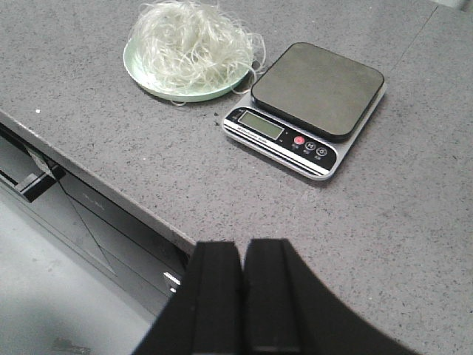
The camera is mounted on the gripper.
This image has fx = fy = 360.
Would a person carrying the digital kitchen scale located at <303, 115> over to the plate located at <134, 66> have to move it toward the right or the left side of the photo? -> left
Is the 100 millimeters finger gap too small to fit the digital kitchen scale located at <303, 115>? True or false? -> true
